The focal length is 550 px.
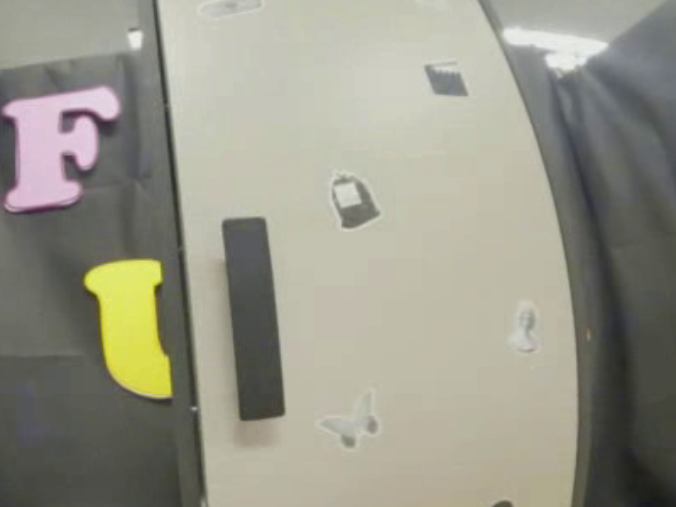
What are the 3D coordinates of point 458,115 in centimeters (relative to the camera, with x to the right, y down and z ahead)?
(12.3, -14.6, 49.8)

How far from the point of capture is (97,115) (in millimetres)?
1154

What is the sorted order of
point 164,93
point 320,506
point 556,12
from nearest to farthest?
point 320,506
point 164,93
point 556,12

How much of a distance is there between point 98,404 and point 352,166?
0.77m

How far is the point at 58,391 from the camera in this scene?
2.947 ft

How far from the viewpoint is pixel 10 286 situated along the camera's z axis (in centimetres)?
94.8

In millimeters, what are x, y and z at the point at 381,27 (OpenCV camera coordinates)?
(60, -255, 509)

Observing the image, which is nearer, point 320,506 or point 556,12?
point 320,506

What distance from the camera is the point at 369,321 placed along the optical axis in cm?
43.5

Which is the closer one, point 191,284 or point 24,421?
point 191,284

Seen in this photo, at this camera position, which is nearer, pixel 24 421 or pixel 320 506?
pixel 320 506

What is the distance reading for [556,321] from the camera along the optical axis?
484 millimetres

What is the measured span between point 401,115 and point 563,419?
1.151 ft

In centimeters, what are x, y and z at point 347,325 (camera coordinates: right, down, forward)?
(0.9, 6.4, 43.0)

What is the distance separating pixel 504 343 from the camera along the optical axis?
1.518 ft

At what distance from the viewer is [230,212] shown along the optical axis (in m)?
0.43

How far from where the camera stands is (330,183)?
45.6 centimetres

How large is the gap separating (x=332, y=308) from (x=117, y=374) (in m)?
0.70

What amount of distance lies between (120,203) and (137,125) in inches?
9.45

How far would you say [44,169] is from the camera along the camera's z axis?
109.2 cm

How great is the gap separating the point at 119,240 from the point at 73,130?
351 millimetres

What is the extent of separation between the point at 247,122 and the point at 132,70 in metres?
0.96

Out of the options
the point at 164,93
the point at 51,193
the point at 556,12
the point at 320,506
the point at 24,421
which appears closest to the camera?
the point at 320,506
